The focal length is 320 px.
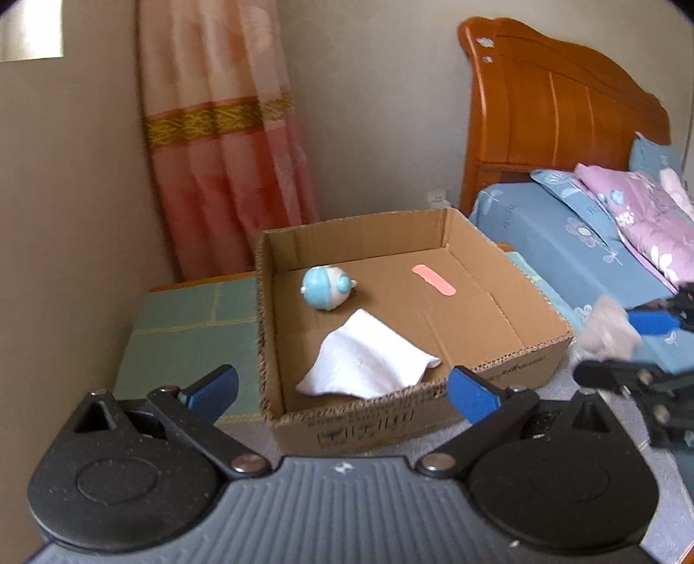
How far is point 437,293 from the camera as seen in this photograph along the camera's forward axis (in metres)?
0.36

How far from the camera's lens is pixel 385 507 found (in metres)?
0.05

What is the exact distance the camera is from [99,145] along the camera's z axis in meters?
0.32

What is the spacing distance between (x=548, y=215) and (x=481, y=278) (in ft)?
2.22

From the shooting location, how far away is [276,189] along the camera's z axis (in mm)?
645

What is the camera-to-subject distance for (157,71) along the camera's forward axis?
1.376 ft

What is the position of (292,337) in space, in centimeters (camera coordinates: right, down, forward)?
(-5.0, 4.5, 31.3)

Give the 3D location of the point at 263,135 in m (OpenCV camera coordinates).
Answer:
(-0.159, -0.308, 0.572)

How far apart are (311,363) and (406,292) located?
0.473 feet

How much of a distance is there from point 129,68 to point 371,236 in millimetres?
537

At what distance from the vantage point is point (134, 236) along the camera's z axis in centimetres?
44.2

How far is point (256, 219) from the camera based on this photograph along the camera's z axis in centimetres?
64.9

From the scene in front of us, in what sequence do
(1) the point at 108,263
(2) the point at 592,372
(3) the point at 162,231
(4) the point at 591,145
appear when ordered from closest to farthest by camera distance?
1. (2) the point at 592,372
2. (1) the point at 108,263
3. (3) the point at 162,231
4. (4) the point at 591,145

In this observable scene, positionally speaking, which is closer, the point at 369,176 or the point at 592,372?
the point at 592,372

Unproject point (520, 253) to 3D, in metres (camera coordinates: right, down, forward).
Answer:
(0.509, -0.110, 0.830)

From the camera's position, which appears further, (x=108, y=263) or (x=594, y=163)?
(x=594, y=163)

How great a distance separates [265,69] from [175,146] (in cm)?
23.1

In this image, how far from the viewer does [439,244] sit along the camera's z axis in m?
0.44

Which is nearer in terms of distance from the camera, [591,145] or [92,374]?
[92,374]

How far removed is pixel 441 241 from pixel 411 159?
2.489 feet

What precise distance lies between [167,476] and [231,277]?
395 mm

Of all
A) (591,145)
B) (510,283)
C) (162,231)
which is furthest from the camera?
(591,145)

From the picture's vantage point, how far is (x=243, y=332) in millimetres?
342
